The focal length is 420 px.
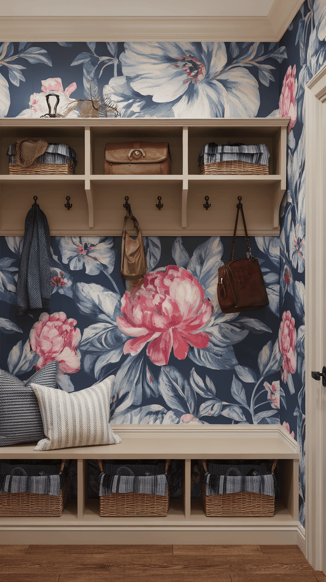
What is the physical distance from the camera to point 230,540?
83.9 inches

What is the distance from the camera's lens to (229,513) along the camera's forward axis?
85.6 inches

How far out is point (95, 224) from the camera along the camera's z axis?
2.46 metres

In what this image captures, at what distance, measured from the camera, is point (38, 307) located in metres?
2.33

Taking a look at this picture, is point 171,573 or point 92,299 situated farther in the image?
point 92,299

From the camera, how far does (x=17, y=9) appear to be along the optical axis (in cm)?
228

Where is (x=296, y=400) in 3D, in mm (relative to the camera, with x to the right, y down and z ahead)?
(688, 563, 2172)

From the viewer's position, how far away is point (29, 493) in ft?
7.07

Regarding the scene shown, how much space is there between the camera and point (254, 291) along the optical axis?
231 centimetres

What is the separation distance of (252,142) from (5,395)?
196 centimetres

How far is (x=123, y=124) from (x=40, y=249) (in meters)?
0.82

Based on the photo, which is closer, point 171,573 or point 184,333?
point 171,573

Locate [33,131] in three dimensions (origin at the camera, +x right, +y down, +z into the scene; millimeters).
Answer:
(-726, -893, 2379)

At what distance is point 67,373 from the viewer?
2467 millimetres

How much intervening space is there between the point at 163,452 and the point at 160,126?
1697 mm

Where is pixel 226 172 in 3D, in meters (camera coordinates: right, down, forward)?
(0.34, -0.64, 2.28)

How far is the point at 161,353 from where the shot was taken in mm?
2467

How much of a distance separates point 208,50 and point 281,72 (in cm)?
44

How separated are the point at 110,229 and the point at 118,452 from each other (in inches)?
47.9

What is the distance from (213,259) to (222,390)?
76 centimetres
